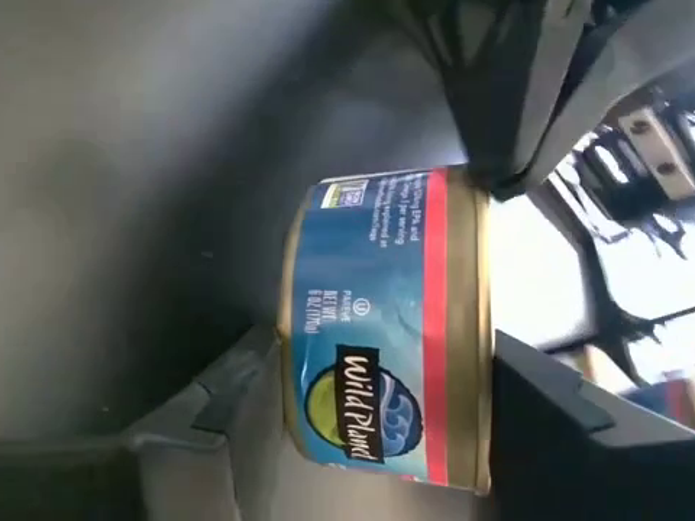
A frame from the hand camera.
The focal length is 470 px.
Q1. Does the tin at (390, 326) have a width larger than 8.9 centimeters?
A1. No

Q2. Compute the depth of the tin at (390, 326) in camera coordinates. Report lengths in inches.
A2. 3.5 inches

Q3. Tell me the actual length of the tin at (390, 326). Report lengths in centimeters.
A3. 6.5 centimeters

